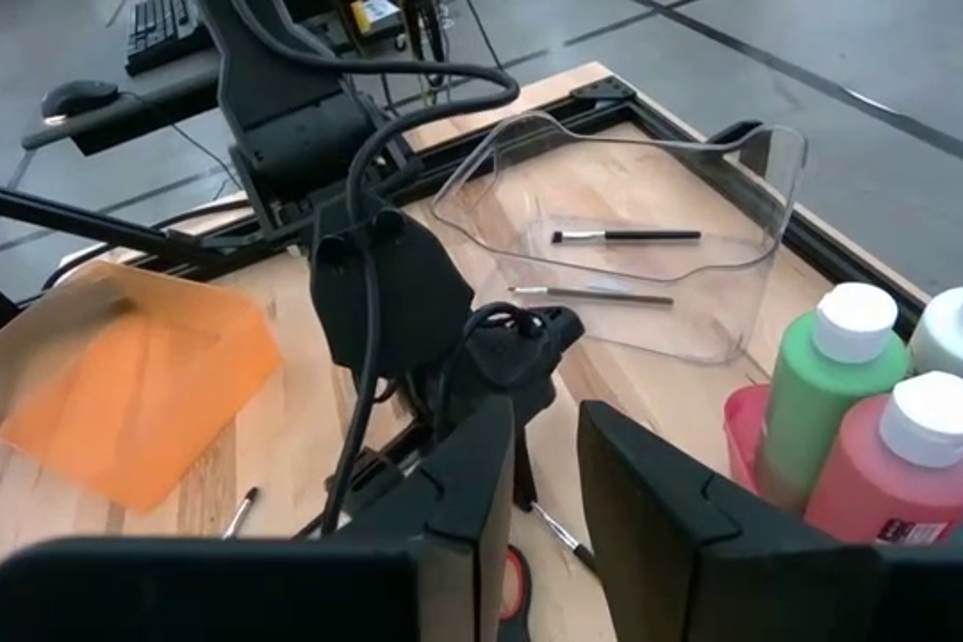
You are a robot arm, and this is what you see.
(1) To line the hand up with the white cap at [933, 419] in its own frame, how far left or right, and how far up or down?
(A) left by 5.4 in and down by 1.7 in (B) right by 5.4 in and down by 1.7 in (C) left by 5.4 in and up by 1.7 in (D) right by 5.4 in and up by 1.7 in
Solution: (B)
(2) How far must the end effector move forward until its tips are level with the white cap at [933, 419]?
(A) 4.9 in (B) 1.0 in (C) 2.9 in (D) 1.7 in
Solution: (C)
